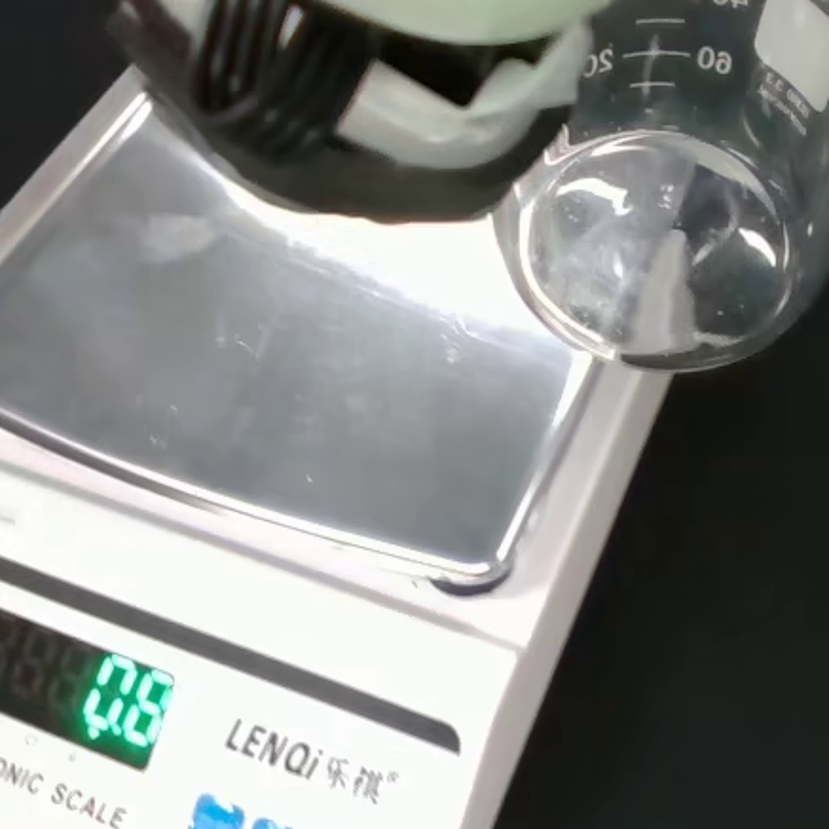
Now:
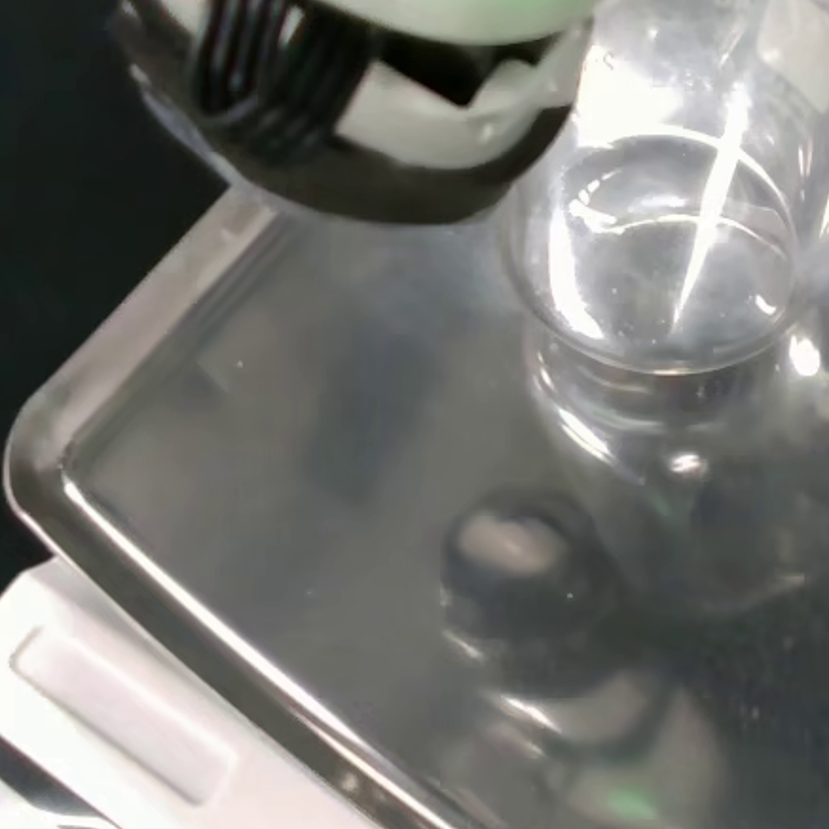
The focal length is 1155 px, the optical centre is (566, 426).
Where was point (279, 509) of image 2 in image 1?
[46, 369]
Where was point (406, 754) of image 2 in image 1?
[123, 461]
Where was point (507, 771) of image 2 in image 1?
[176, 462]
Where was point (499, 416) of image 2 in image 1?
[165, 312]
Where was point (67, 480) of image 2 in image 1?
out of view
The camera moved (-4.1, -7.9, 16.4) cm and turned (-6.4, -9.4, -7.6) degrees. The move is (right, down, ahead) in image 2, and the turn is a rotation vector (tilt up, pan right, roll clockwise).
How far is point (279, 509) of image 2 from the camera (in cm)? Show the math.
Same point in image 1: (46, 369)
Lens distortion: small
Corrected for the turn = (46, 369) rotated by (6.4, 9.4, 7.6) degrees = (274, 192)
Shift in y = 192 - 509 = -317 px
Pixels from centre = 192 - 426 = -234 px
Depth = (focal length * move down - pixels from centre * move ahead) / shift = (1155 * (-7.9) - (-234) * 16.4) / (-317) = (-9124.5 - (-3837.6)) / (-317) = -5286.9 / (-317) = 16.7 cm
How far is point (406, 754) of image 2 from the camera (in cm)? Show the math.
Same point in image 1: (123, 461)
Lens distortion: small
Corrected for the turn = (123, 461) rotated by (6.4, 9.4, 7.6) degrees = (335, 289)
Shift in y = 289 - 754 = -465 px
Pixels from centre = 289 - 426 = -137 px
Depth = (focal length * move down - pixels from centre * move ahead) / shift = (1155 * (-7.9) - (-137) * 16.4) / (-465) = (-9124.5 - (-2246.8)) / (-465) = -6877.7 / (-465) = 14.8 cm
